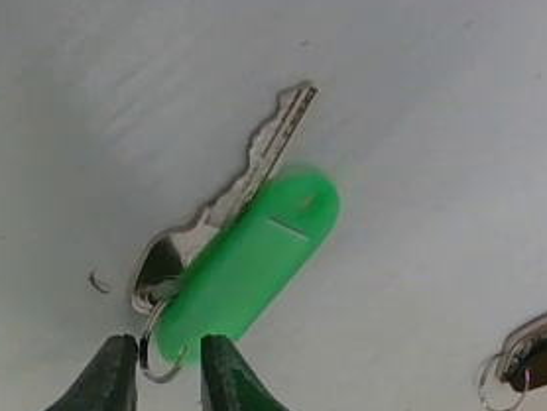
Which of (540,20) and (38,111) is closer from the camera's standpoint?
(38,111)

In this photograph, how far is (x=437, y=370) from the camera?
21.3 centimetres

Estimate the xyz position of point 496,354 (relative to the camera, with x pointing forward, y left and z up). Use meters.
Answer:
(0.223, -0.062, -0.043)

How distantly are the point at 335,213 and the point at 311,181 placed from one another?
0.035ft

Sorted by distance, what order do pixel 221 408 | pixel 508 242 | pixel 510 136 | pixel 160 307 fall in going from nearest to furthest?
1. pixel 221 408
2. pixel 160 307
3. pixel 510 136
4. pixel 508 242

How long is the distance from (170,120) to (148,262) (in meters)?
0.03

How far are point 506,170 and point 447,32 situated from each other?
1.72 inches

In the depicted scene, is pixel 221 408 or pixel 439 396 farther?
pixel 439 396

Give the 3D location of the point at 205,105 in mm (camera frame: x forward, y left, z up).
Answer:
(128, 11, 16)

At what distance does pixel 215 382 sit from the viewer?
0.374 ft

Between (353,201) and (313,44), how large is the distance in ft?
0.13

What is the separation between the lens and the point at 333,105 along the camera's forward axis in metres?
0.14

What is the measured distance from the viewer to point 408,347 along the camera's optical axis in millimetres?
200

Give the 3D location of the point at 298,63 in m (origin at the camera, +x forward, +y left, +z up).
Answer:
(0.132, -0.004, 0.023)

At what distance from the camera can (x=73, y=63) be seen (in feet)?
0.37

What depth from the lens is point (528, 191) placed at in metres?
0.18

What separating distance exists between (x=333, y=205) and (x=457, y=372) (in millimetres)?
89

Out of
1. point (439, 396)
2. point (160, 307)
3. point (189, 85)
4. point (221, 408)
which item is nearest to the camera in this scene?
point (221, 408)

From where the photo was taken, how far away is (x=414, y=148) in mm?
157

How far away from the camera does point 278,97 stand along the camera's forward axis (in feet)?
0.44

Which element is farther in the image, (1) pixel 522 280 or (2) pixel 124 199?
(1) pixel 522 280

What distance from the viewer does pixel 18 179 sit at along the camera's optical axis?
119 mm
